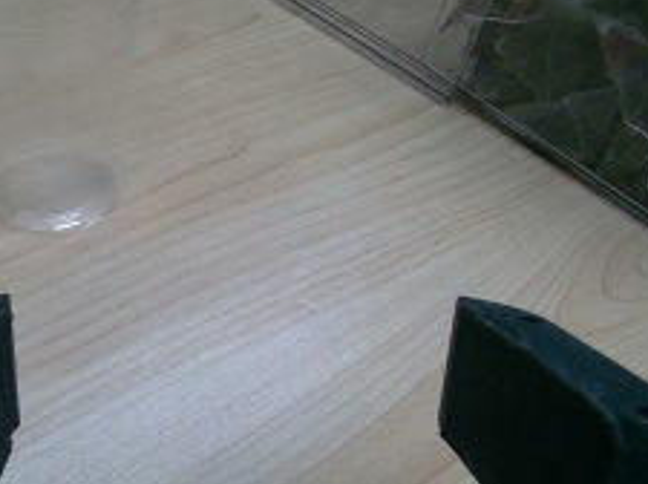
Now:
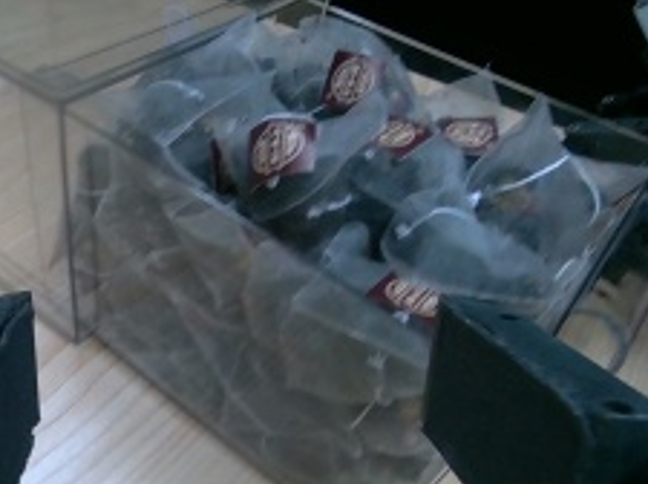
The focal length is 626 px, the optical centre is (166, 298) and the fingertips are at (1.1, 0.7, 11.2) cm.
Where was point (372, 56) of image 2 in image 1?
out of view
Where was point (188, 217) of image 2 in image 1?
out of view
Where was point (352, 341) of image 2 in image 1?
out of view
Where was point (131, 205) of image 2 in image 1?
out of view
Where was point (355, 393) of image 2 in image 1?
out of view
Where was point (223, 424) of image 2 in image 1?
[600, 168]
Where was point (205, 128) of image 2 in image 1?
out of view
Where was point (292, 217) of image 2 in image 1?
out of view
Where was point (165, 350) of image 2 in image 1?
[558, 95]
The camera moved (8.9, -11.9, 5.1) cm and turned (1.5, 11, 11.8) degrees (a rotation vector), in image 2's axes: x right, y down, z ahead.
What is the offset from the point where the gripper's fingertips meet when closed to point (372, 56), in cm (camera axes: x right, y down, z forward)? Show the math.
Match in image 1: out of view, so can't triangulate
Depth by eye ≈ 22.2 cm
Right of the camera ≈ 7.4 cm
Down from the camera ≈ -8.7 cm
From the fingertips = (right, down, depth) - fingertips = (7.4, -8.7, 22.2) - (1.1, 0.7, 11.2) = (6.3, -9.4, 11.0) cm
Between the fingers? no
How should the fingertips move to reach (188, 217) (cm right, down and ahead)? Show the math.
Match in image 1: out of view, so can't triangulate
Depth by eye ≈ 17.9 cm
Right of the camera = (x - centre x) · depth / focal length = (188 - 166) · 17.9 / 626 = 0.6 cm
Down from the camera = (y - centre y) · depth / focal length = (217 - 298) · 17.9 / 626 = -2.3 cm
From the fingertips = (right, down, depth) - fingertips = (0.6, -2.3, 17.9) - (1.1, 0.7, 11.2) = (-0.5, -3.0, 6.7) cm
Between the fingers? no
